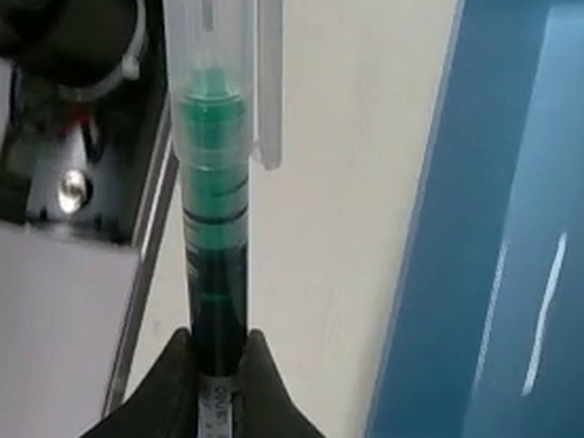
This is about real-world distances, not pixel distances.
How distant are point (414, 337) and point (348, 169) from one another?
0.356 feet

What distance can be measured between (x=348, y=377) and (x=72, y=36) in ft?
0.62

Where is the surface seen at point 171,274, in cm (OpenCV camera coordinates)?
(-5.5, 2.6, 37.5)

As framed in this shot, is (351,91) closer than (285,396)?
No

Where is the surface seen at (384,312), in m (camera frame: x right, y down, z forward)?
(0.035, 0.036, 0.316)

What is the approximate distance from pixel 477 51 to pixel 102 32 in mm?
184

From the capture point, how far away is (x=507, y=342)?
0.934 feet

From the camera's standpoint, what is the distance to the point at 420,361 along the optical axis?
25.0 centimetres

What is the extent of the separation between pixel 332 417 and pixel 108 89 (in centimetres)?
19.3

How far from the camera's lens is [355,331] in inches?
12.61

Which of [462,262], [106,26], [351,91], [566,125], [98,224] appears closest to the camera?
[462,262]

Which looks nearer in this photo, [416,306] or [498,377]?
[416,306]

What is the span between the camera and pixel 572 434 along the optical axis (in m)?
0.27

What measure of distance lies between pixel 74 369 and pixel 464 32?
0.25 m

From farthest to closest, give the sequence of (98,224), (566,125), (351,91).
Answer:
(98,224) > (351,91) > (566,125)

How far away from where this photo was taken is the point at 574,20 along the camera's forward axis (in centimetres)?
29.8

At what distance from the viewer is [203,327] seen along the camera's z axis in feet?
0.44

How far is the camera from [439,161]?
0.24 metres

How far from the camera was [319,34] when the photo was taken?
1.183 ft

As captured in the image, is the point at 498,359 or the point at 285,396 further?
the point at 498,359

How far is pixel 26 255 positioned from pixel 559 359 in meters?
0.28

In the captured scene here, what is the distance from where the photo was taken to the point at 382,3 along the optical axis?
34.7cm

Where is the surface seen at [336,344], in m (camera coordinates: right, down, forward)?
(0.017, 0.049, 0.323)
